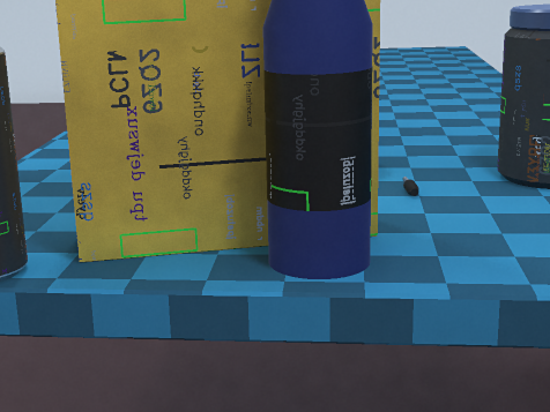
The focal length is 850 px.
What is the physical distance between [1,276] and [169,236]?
10.2 cm

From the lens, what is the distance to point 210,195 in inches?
20.43

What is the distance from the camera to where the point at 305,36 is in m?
0.443

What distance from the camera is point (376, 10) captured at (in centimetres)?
51.0

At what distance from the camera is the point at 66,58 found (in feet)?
1.570

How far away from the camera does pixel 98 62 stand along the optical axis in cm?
48.3

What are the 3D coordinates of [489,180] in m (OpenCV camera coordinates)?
(0.168, -0.020, 0.679)

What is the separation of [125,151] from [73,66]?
5.8cm

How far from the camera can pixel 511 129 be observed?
65.5 centimetres

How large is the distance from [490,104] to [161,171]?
60.5cm

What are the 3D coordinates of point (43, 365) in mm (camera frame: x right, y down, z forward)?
(-500, 344, 1808)

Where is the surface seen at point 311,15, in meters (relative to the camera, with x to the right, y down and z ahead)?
(0.019, -0.099, 0.442)

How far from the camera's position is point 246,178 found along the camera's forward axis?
0.521 meters

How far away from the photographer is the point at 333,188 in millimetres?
466

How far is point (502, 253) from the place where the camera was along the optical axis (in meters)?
0.516
